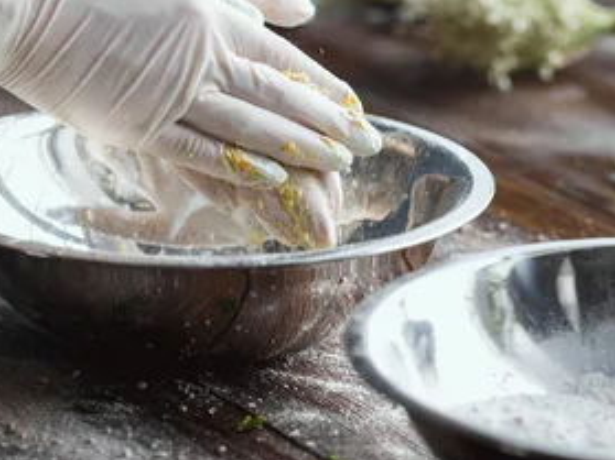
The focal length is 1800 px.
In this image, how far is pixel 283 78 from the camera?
1.17 metres

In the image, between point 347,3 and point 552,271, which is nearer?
point 552,271

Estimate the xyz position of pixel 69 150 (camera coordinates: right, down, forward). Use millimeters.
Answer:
(-180, -60, 1351)

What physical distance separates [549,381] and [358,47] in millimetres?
932

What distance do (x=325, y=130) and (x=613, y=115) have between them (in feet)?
2.17

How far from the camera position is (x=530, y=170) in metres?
1.62

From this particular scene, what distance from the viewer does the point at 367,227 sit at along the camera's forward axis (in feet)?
4.28

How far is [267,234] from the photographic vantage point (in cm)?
123

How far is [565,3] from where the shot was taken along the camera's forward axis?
185 centimetres

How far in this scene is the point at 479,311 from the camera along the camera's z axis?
1.09m

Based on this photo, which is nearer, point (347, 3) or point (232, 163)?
point (232, 163)

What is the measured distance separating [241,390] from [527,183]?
491 millimetres

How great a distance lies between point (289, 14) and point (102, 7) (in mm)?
218

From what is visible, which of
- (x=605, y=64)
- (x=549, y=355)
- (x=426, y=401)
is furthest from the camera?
(x=605, y=64)

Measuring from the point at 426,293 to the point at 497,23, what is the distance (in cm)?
81

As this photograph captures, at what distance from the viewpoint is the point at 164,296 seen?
1.11 metres

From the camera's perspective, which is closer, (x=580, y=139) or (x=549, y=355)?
(x=549, y=355)

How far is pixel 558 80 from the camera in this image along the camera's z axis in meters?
1.88

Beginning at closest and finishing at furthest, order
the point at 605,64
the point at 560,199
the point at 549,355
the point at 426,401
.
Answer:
the point at 426,401 < the point at 549,355 < the point at 560,199 < the point at 605,64

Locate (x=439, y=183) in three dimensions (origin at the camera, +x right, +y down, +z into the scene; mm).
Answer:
(93, -33, 1273)

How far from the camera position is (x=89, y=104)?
3.79 ft

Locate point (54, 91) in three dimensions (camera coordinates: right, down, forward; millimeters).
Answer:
(-163, -89, 1152)

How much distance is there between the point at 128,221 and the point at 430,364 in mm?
358
